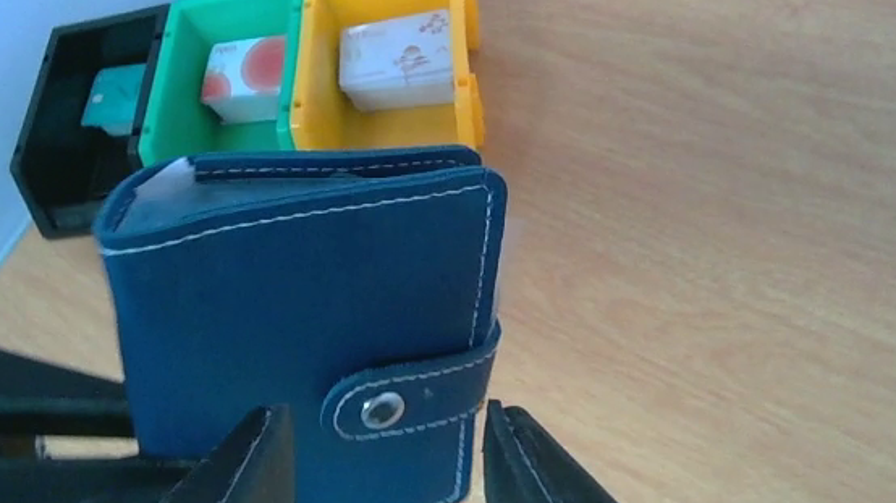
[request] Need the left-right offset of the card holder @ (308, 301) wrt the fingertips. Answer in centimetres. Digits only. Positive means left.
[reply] 1.5
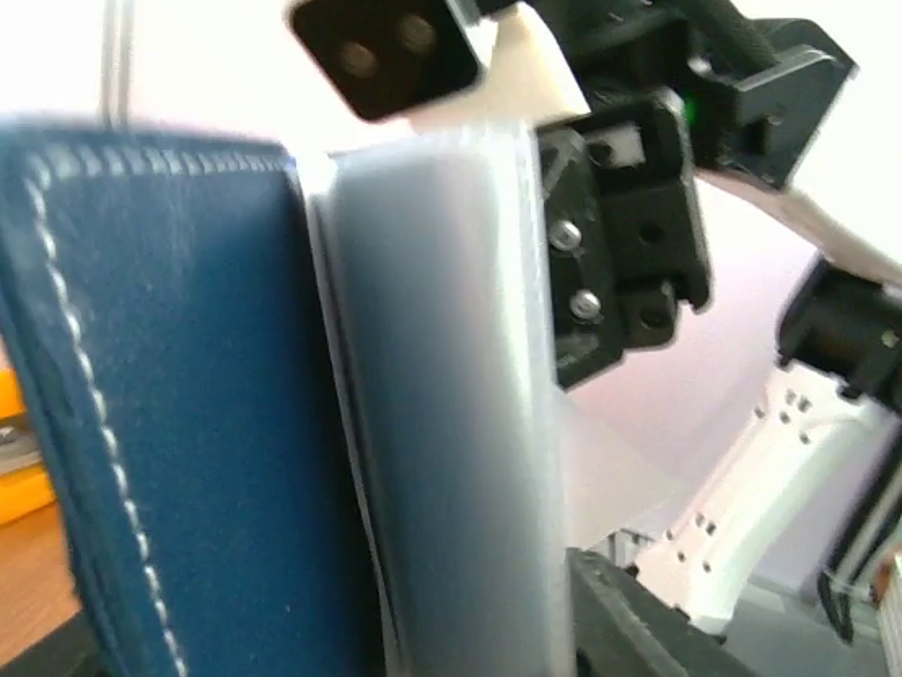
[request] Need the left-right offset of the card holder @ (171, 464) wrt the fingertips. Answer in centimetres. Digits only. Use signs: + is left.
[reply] 1.8
